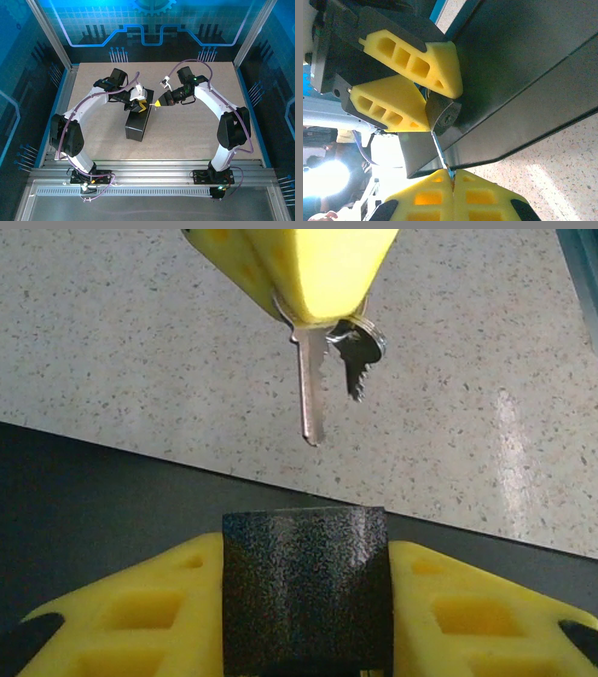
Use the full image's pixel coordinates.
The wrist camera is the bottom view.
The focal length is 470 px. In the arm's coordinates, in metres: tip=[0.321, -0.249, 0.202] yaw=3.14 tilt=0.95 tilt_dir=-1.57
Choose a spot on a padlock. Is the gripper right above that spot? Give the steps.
Padlock: pixel (302, 585)
Going straight down, the gripper lands at: (308, 570)
Error right in the picture ≈ -0.001 m
Error up in the picture ≈ -0.004 m
Picture right, in the arm's axes = (cos(yaw), sin(yaw)) = (cos(3.14), sin(3.14)) = (-1.000, 0.002)
Picture up, in the arm's axes = (-sin(yaw), cos(yaw)) = (-0.002, -1.000)
Move = error right × picture right + error up × picture up = -0.001 × (-1.000, 0.002) + (-0.004) × (-0.002, -1.000) = (0.001, 0.004) m
Goal = tip + move = (0.321, -0.249) + (0.001, 0.004) = (0.322, -0.245) m
Distance to move = √(0.001² + 0.004²) = 0.004 m
Lined up (within 0.02 m)? 0.004 < 0.02, so yes
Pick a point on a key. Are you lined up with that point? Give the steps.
Key: pixel (308, 392)
Going straight down, the gripper lands at: (308, 570)
Error right in the picture ≈ 0.000 m
Error up in the picture ≈ 0.030 m
Picture right, in the arm's axes = (cos(yaw), sin(yaw)) = (cos(3.14), sin(3.14)) = (-1.000, 0.002)
Picture up, in the arm's axes = (-sin(yaw), cos(yaw)) = (-0.002, -1.000)
Move = error right × picture right + error up × picture up = 0.000 × (-1.000, 0.002) + 0.030 × (-0.002, -1.000) = (0.000, -0.030) m
Goal = tip + move = (0.321, -0.249) + (0.000, -0.030) = (0.321, -0.279) m
Distance to move = √(0.000² + (-0.030)²) = 0.030 m
Lined up (within 0.02 m)? 0.030 ≥ 0.02, so no
